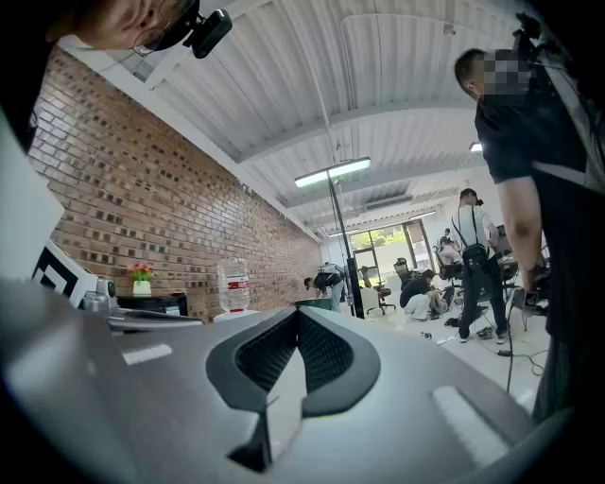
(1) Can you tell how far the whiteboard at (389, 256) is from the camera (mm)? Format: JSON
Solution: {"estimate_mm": 3593}
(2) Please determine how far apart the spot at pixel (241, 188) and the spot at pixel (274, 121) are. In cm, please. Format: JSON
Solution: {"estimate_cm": 88.6}
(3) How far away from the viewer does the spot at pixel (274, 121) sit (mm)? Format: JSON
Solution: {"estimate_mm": 1321}
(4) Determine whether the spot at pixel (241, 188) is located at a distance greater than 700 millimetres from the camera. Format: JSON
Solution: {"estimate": true}
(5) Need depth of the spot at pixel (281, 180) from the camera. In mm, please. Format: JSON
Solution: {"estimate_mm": 2363}
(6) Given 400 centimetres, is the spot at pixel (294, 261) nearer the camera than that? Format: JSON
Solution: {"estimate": true}
